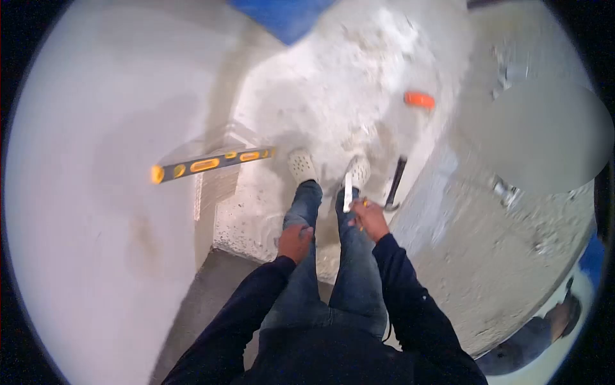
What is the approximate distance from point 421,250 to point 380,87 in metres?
0.767

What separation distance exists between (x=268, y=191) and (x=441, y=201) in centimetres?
87.7

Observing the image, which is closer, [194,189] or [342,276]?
[342,276]

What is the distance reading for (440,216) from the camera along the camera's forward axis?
0.707 meters

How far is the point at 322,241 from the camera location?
1.263 m

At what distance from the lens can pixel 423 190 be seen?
876mm

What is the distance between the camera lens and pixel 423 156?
88.9cm

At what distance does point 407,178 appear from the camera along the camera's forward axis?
3.112 feet

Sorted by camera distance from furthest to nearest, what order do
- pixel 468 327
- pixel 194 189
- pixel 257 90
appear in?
pixel 257 90
pixel 194 189
pixel 468 327

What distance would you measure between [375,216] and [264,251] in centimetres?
100.3

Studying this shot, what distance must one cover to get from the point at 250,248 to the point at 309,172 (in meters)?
0.706

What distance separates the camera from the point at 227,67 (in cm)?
60.4

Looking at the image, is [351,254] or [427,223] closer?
[351,254]

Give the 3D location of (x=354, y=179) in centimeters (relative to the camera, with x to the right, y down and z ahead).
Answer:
(22.5, -7.2, 95.6)

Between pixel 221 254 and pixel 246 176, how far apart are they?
2.228 feet

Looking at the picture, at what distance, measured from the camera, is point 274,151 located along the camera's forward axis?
96.8 cm

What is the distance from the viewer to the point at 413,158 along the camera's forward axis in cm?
90.7

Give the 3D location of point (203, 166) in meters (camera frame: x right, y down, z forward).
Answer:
(-0.341, -0.090, 0.575)

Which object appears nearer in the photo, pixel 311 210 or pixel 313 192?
pixel 311 210

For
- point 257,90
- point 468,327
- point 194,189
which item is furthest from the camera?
point 257,90

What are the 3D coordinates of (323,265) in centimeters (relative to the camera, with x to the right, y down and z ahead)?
(10.5, 50.0, 132.5)

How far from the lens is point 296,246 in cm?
51.5

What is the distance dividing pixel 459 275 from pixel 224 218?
1269mm
